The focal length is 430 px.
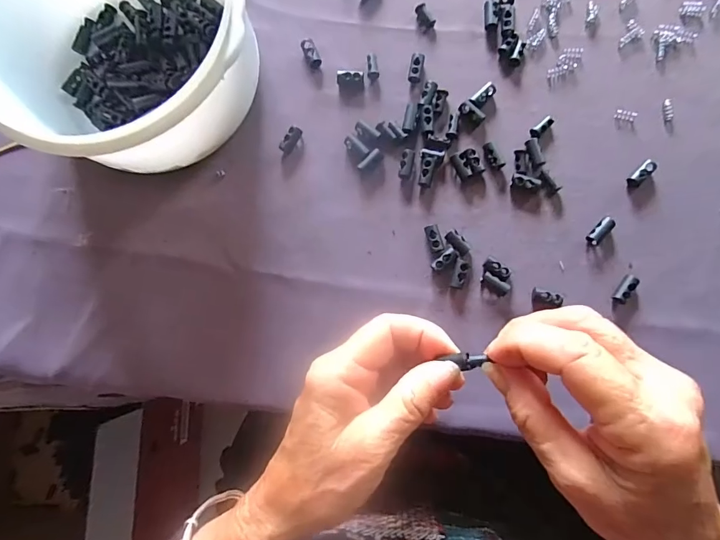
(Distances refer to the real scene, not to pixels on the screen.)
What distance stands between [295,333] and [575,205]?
0.669 ft

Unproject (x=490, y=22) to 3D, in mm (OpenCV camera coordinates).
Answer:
(90, -169, 287)

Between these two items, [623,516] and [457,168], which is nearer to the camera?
[623,516]

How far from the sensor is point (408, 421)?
199 mm

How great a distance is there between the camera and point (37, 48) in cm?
28.9

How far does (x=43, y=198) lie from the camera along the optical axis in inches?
12.09

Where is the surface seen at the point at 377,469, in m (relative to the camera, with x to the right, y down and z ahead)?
(0.009, 0.092, 0.196)

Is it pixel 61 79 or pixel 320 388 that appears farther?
pixel 61 79

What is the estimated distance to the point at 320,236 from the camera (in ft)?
0.953

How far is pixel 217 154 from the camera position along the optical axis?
300 mm

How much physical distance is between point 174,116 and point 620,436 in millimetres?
252

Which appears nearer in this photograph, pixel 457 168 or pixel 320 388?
pixel 320 388

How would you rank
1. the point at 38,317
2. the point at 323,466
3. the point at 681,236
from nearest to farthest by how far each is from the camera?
the point at 323,466, the point at 681,236, the point at 38,317

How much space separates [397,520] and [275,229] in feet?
0.715

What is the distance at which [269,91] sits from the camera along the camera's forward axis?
11.83 inches

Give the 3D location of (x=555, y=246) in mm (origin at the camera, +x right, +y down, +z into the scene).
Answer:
(129, -15, 274)

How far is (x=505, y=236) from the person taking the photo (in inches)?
10.90

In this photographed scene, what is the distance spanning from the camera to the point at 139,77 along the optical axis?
294mm

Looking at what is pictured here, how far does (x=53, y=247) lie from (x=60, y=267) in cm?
1.5

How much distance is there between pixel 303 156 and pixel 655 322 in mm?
255

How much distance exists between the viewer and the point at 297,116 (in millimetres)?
298

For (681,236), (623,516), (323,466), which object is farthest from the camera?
(681,236)

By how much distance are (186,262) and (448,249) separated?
0.177 metres
